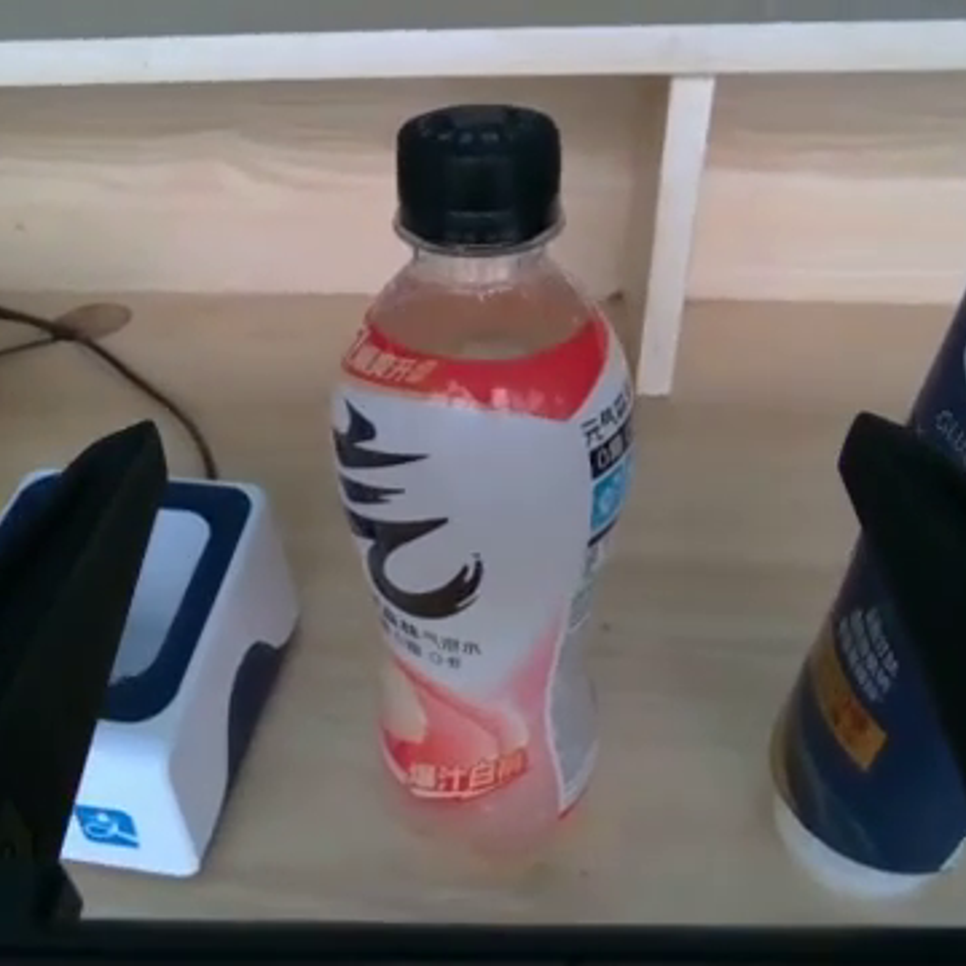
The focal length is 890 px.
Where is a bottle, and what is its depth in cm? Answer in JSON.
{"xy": [487, 390], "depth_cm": 16.3}
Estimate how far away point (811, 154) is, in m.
0.476
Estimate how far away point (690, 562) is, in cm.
37.1
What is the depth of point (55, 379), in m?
0.513
